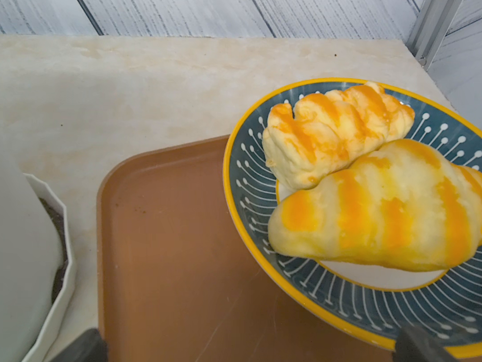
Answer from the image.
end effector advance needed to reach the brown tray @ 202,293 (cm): 6
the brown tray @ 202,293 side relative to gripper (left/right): left
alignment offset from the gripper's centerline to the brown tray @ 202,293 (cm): 3 left, 5 down
